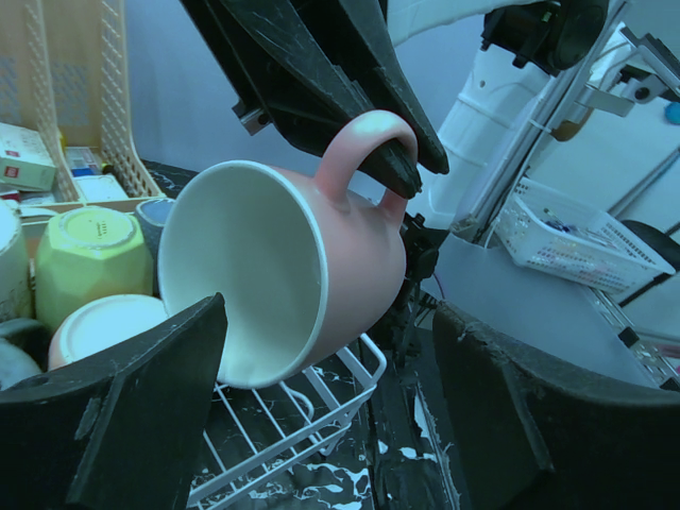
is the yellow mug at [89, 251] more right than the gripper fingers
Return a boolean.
False
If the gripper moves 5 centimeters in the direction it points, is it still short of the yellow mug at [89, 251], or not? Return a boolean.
True
